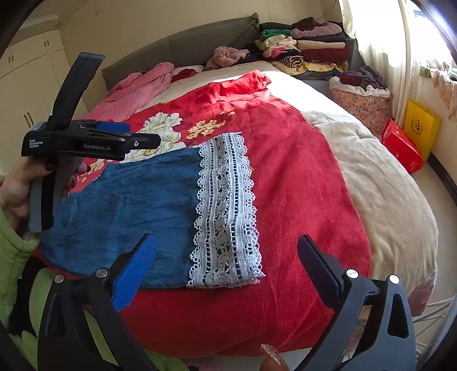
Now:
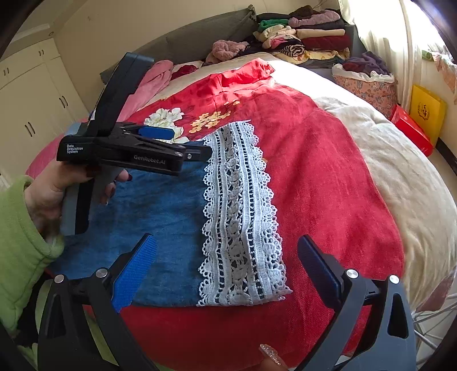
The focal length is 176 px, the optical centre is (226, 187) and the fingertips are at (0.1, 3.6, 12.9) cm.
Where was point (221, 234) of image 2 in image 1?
[210, 227]
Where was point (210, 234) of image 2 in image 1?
[200, 227]
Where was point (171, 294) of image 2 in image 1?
[165, 277]
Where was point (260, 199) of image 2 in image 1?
[243, 201]
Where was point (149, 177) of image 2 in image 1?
[148, 176]
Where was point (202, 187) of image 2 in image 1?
[196, 188]
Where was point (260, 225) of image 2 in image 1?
[241, 221]
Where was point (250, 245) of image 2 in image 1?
[232, 236]
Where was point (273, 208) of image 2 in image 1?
[253, 208]
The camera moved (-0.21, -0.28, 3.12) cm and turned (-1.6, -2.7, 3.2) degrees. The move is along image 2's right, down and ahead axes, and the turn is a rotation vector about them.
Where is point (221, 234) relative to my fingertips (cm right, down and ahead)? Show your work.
Same point in image 1: (210, 227)
Lens distortion: small
With the camera's turn undone = (210, 227) rotated by (1.6, 2.7, -3.2) degrees = (220, 222)
Shift in y = 222 - 234 = -12 px
Pixels from centre = 222 - 187 = 35 px
Depth = (focal length * move down - pixels from centre * move ahead) / shift = (176 * (-0.28) - 35 * 3.12) / (-12) = (-49.28 - 109.2) / (-12) = -158.48 / (-12) = 13.2 cm
Right of the camera = (x - centre x) * depth / focal length = (221 - 226) * 13.2 / 176 = -0.4 cm
Down from the camera = (y - centre y) * depth / focal length = (234 - 187) * 13.2 / 176 = 3.5 cm
Offset = (right, down, depth) - fingertips = (-0.4, 3.5, 13.2) - (0.1, 3.6, 12.9) = (-0.5, -0.1, 0.3) cm
Would the fingertips close on that exact spot? yes
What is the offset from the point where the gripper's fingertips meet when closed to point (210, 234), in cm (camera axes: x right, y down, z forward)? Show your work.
Same point in image 1: (200, 227)
Lens distortion: small
With the camera's turn undone = (200, 227) rotated by (1.6, 2.7, -3.2) degrees = (211, 223)
Shift in y = 223 - 234 = -11 px
Pixels from centre = 223 - 187 = 36 px
Depth = (focal length * move down - pixels from centre * move ahead) / shift = (176 * (-0.28) - 36 * 3.12) / (-11) = (-49.28 - 112.32) / (-11) = -161.6 / (-11) = 14.7 cm
Right of the camera = (x - centre x) * depth / focal length = (210 - 226) * 14.7 / 176 = -1.3 cm
Down from the camera = (y - centre y) * depth / focal length = (234 - 187) * 14.7 / 176 = 3.9 cm
Offset = (right, down, depth) - fingertips = (-1.3, 3.9, 14.7) - (0.1, 3.6, 12.9) = (-1.4, 0.3, 1.8) cm
Would the fingertips close on that exact spot? no
